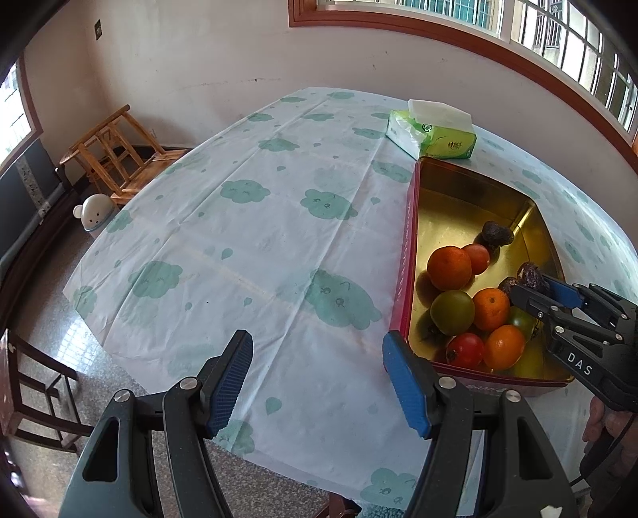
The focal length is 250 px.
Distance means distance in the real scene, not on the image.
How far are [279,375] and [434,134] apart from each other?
36.5 cm

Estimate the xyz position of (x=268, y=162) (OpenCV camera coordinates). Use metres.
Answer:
(-0.069, -0.152, 0.318)

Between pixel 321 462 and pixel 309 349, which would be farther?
pixel 309 349

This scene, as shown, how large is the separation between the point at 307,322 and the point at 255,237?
104mm

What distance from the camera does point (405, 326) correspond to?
13.6cm

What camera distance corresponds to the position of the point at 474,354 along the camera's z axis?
144 mm

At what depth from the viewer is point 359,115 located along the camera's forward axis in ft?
1.40

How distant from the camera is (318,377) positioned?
16.5 centimetres

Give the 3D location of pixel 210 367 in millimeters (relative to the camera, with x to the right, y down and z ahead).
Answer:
(-41, 37, 83)

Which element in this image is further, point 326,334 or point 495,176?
point 495,176

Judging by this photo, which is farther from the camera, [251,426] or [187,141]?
[187,141]

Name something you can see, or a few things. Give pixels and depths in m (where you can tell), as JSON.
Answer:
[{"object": "dark chair", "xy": [31, 398]}, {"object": "wooden stool", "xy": [116, 155]}, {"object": "tray", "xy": [446, 179], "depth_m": 0.257}, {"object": "dark fruit", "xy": [528, 274], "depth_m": 0.145}]

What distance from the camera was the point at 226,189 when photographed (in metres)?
0.29

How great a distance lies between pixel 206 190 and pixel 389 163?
25.5cm

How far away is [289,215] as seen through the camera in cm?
25.5

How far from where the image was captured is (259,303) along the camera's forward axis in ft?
0.65

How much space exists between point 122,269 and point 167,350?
12.9 centimetres

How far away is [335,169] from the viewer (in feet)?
1.00
